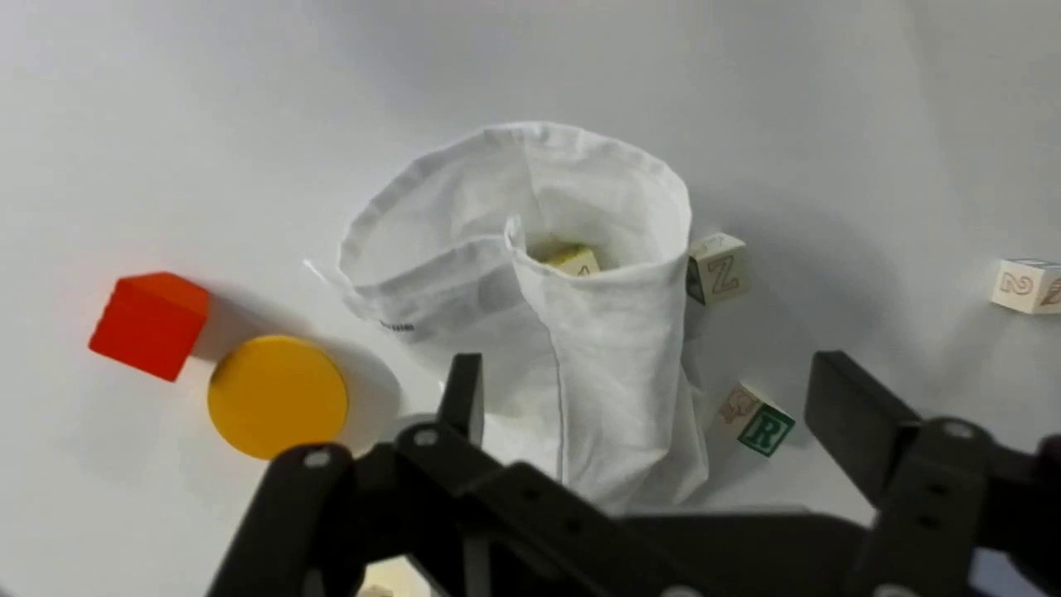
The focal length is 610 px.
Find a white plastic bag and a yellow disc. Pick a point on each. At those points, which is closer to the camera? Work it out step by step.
White plastic bag: pixel (613, 349), depth ≈ 27.5 cm
Yellow disc: pixel (278, 395), depth ≈ 32.7 cm
Compare the depths: 27.5 < 32.7
Closer to the camera: white plastic bag
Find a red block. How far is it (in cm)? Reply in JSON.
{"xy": [149, 323], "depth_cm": 29.2}
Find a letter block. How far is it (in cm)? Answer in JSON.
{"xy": [578, 262], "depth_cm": 31.8}
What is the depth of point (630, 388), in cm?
28.7
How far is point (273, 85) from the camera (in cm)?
30.0
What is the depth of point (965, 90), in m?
0.363
